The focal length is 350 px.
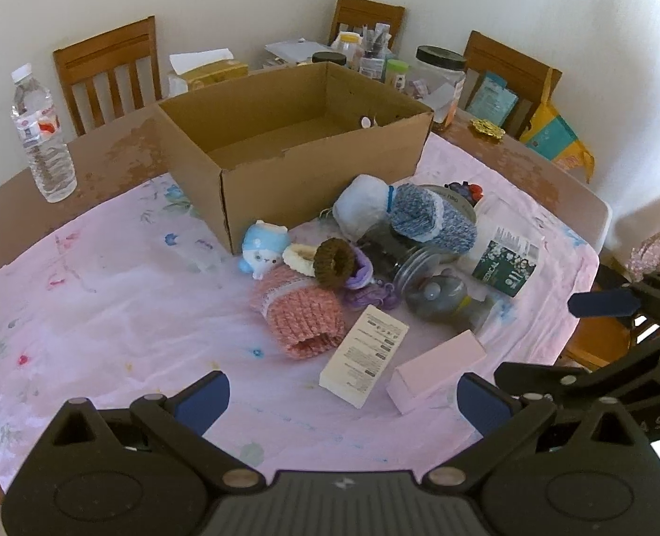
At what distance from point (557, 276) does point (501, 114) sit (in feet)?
2.719

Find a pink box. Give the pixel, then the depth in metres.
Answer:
[435,371], 0.249 metres

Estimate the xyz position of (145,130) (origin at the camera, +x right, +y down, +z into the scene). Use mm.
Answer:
(-340, -257, 546)

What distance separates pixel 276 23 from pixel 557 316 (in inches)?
62.25

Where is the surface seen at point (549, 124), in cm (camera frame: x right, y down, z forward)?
(71.2, -48.7, 91.9)

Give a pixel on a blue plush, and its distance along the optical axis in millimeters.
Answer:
(263, 253), 317 millimeters

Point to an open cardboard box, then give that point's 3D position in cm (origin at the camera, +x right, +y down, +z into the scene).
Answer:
(296, 131), at (-5.5, -22.2, 53.7)

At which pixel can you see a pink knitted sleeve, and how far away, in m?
(301,312), 0.279 m

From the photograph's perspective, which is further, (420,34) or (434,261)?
(420,34)

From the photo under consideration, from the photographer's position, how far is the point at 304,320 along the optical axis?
0.275m

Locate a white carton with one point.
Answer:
(365, 357)

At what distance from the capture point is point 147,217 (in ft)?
1.273

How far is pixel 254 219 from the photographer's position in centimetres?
33.8

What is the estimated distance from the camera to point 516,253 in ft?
1.026

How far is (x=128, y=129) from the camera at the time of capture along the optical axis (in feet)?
1.811

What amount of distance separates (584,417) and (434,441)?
8.07 inches

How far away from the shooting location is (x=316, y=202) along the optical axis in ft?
1.252

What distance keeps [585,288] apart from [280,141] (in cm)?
49.0

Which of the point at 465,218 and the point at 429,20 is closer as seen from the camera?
the point at 465,218

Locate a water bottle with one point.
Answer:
(43, 131)

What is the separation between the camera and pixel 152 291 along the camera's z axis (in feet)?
1.041

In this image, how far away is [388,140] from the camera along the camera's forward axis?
0.383 metres
